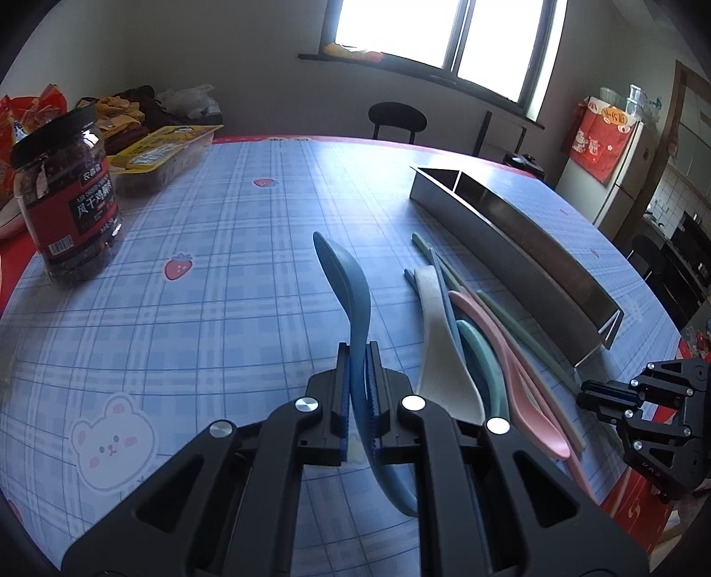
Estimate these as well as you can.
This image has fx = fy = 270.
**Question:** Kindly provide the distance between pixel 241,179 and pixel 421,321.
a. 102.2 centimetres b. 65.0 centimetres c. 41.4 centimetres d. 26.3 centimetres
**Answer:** d.

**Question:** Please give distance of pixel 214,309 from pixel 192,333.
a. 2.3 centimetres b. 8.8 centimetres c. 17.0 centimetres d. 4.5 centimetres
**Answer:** a.

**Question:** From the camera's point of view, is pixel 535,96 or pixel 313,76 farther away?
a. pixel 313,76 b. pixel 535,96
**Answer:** b.

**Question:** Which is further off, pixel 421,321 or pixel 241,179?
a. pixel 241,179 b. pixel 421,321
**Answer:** a.

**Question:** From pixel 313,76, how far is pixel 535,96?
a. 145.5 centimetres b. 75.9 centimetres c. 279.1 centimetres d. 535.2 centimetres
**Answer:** a.

